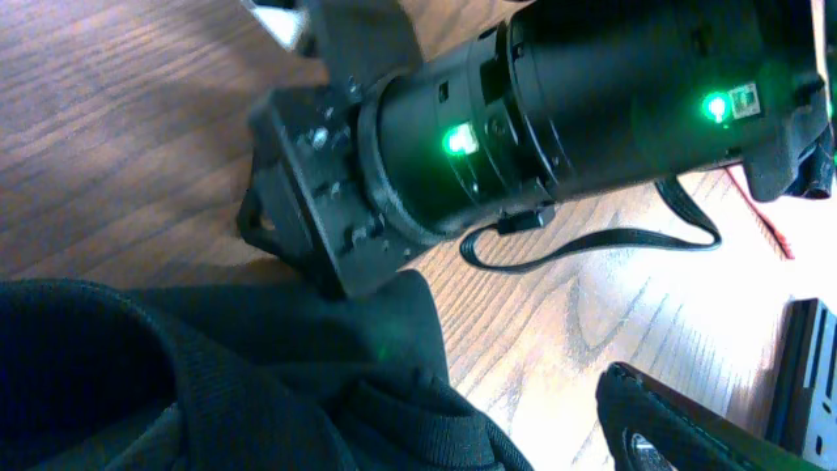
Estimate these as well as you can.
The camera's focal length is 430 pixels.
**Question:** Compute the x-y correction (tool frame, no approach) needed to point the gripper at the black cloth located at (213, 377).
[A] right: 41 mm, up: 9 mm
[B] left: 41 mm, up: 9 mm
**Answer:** [B] left: 41 mm, up: 9 mm

